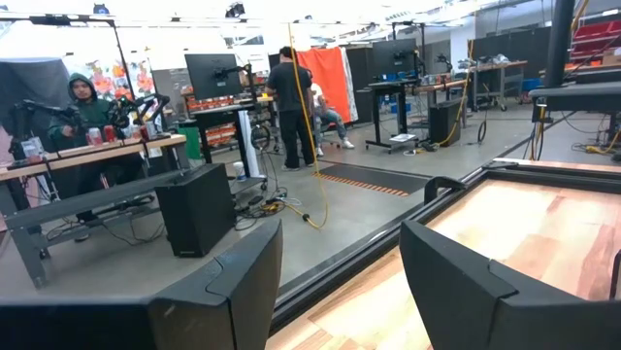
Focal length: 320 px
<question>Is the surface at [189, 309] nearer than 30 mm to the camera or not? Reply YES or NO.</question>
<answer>NO</answer>
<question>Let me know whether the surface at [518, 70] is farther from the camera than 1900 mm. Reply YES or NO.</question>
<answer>YES</answer>
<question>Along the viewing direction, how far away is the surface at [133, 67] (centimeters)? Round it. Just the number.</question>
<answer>353</answer>
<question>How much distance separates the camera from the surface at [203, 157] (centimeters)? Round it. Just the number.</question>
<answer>330</answer>
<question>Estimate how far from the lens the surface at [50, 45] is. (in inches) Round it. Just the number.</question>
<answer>123</answer>
